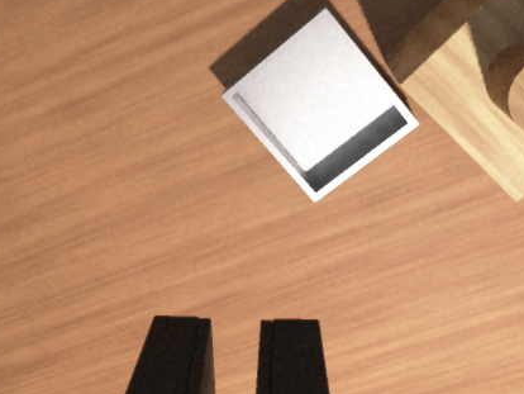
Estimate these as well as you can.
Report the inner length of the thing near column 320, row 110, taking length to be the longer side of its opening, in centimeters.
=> ~6.6 cm.
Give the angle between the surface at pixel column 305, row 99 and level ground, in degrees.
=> ~0 degrees.
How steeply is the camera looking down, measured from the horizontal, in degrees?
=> ~67 degrees.
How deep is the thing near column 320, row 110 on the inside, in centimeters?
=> ~1.3 cm.
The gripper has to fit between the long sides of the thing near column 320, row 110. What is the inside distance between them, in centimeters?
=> ~5.9 cm.
